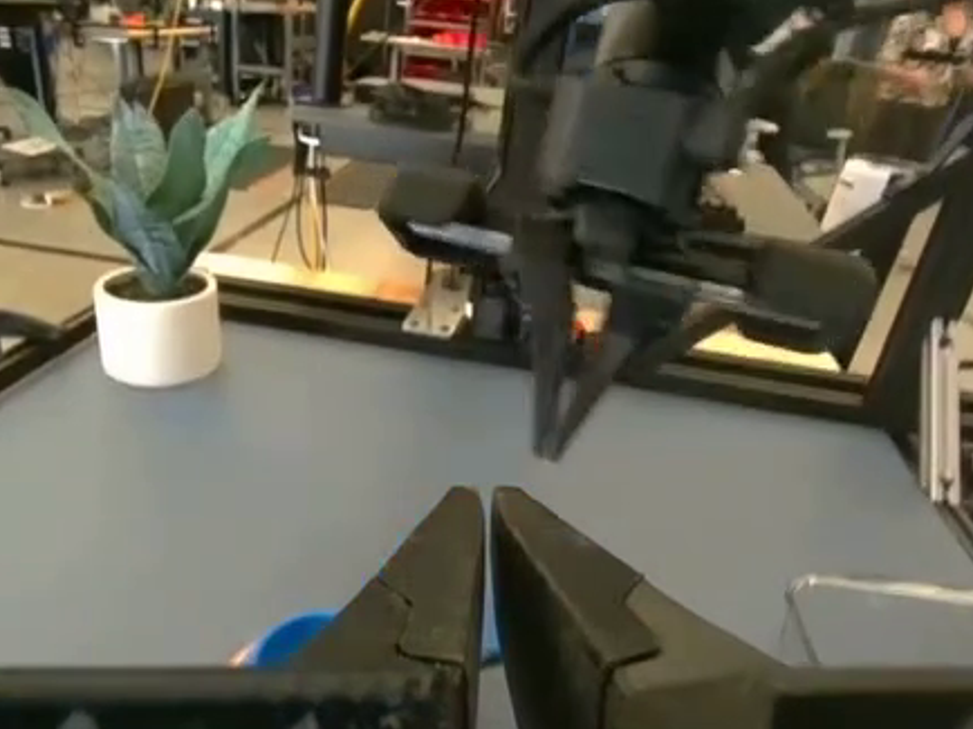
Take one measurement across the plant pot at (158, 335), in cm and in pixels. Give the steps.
Physical size ≈ 9.7 cm
Edges: (97, 328), (218, 328)
Size in the image = 218 - 97 = 121 px
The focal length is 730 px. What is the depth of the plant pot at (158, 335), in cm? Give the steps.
Depth = focal length * physical size / size in the image = 730 * 9.7 / 121 = 58.5 cm
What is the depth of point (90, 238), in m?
3.590
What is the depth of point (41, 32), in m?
4.321
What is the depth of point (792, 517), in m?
0.520
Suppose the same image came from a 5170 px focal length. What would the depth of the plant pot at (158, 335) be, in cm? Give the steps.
Depth = focal length * physical size / size in the image = 5170 * 9.7 / 121 = 414.5 cm
